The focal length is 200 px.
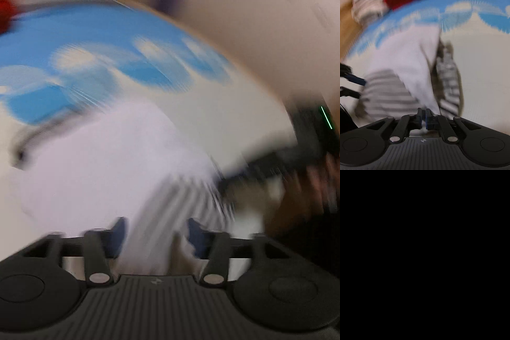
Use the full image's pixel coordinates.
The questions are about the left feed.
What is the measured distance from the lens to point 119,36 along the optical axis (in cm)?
58.0

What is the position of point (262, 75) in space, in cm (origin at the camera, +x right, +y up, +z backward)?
(61.2, 61.6, -105.9)

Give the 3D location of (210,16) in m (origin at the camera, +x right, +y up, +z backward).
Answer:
(0.299, 1.053, -1.003)

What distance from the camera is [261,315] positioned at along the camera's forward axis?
3.9 centimetres

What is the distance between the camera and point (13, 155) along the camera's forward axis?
0.678 feet

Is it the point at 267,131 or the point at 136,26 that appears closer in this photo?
the point at 267,131

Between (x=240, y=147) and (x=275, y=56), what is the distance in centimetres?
95.1

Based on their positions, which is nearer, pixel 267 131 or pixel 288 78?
pixel 267 131

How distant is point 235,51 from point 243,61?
0.085m

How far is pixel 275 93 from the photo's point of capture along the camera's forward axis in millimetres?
1073

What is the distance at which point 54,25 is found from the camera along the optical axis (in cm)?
47.7

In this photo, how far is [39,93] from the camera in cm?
29.0

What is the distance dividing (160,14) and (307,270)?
1513 mm

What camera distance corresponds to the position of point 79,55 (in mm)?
412

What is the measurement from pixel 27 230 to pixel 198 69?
28.67 inches

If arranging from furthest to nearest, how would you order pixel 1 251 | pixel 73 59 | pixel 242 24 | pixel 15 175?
1. pixel 242 24
2. pixel 73 59
3. pixel 15 175
4. pixel 1 251

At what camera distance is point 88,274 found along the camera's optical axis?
2.29 inches
